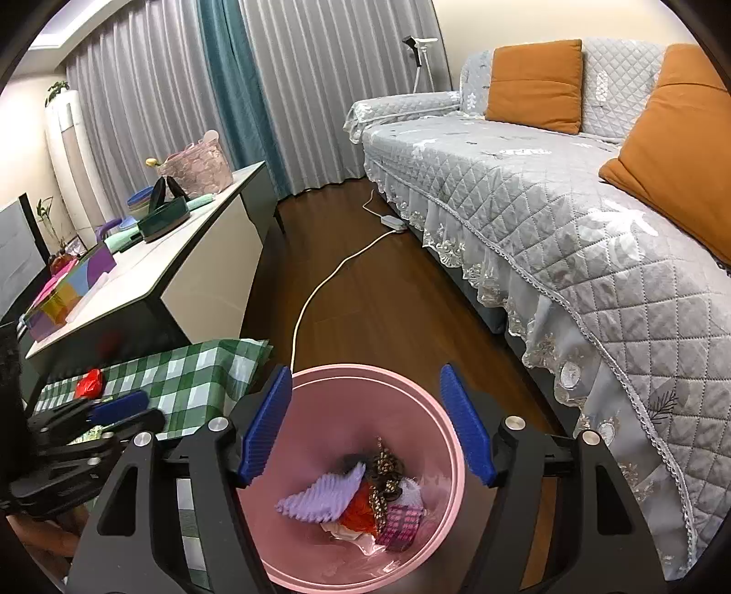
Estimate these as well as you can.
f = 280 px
- more distant: the pink woven basket @ <197, 169> or the low white-topped cabinet @ <201, 256>: the pink woven basket
- deeper object, the grey quilted sofa @ <571, 219> vs the orange-red scrap @ <361, 511>: the orange-red scrap
- distance from the low white-topped cabinet @ <201, 256> to the pink woven basket @ <197, 169>: 42.9cm
- pixel <389, 515> z-depth: 30.8cm
- the round pink plastic bin @ <365, 456> depth value: 37.4cm
- the dark green tray @ <161, 219> distance to camera: 50.4cm
- pixel <198, 206> z-depth: 63.2cm
